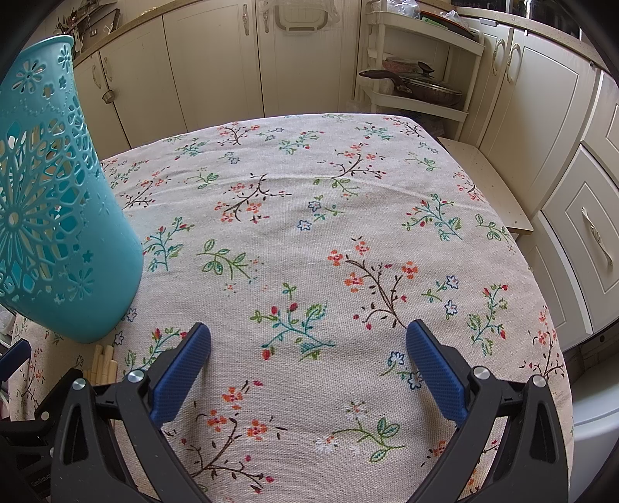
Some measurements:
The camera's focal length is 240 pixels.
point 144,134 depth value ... 83 cm
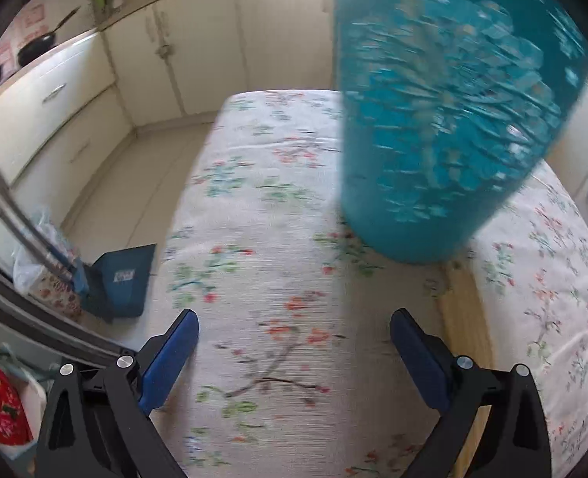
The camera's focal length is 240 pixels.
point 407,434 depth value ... 8 cm
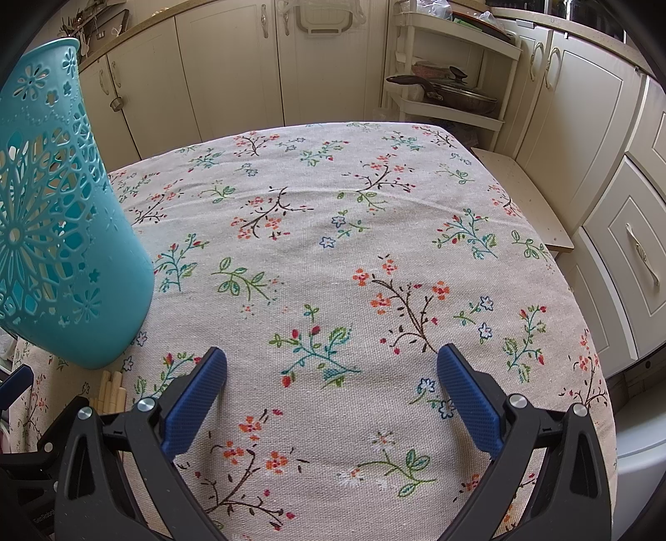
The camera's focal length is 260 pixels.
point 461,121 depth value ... 59 cm
